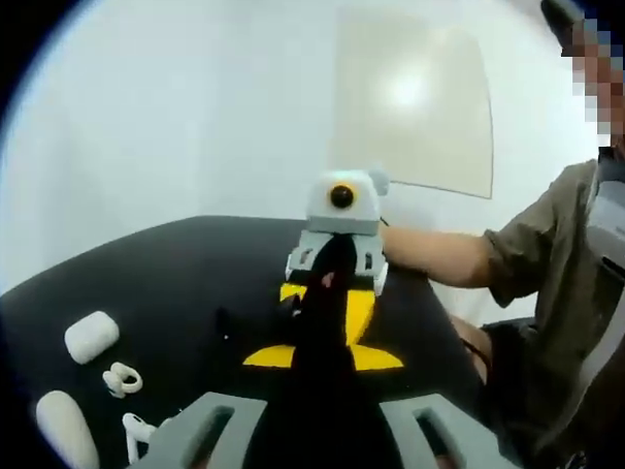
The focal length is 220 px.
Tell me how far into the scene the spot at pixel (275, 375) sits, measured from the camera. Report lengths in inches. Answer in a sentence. The spot at pixel (275, 375) is at a depth of 2.9 inches.
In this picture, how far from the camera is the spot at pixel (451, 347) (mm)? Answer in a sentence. The spot at pixel (451, 347) sits 136 millimeters from the camera.
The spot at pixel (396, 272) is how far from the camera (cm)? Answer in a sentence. The camera is separated from the spot at pixel (396, 272) by 30.0 centimeters.
